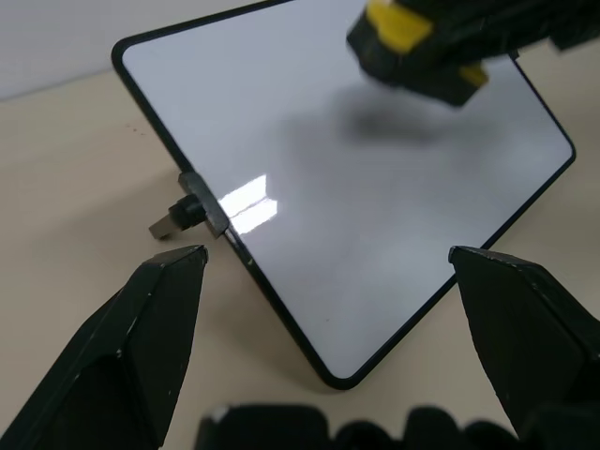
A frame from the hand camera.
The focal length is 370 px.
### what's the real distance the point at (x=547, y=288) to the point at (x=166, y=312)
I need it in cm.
7.5 cm

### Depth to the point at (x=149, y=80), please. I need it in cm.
17.8 cm

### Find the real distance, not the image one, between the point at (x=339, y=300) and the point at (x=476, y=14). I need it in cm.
13.2 cm

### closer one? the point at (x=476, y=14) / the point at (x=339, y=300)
the point at (x=476, y=14)

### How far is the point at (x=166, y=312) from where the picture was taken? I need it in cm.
7.4 cm

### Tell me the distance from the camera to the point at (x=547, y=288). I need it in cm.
7.0 cm

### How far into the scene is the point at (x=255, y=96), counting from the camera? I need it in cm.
19.8 cm

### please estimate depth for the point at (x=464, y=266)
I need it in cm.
10.0 cm

